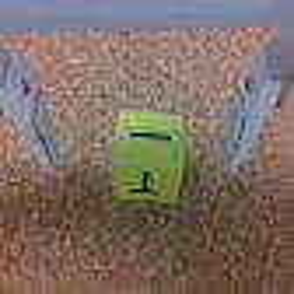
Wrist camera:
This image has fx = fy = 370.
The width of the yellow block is thirty-three millimetres.
